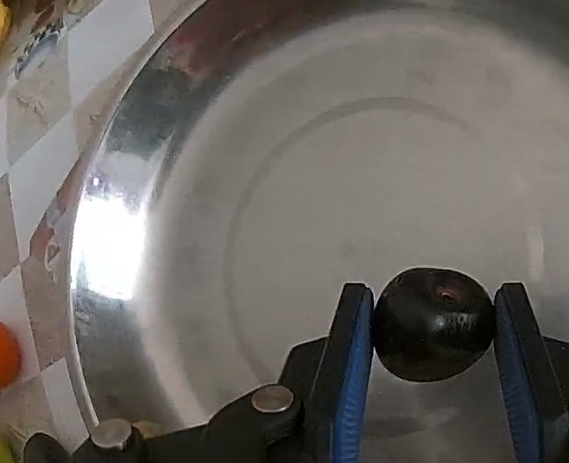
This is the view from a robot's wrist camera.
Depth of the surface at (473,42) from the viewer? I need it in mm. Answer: The surface at (473,42) sits about 164 mm away.
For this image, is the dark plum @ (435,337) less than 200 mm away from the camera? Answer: yes
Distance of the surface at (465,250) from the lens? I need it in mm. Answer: I'd estimate 157 mm.
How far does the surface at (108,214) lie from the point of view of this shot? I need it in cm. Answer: Roughly 20.9 cm.
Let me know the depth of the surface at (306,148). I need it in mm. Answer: 193 mm.
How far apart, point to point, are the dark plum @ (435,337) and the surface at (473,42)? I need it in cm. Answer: Somewhere around 10.8 cm.
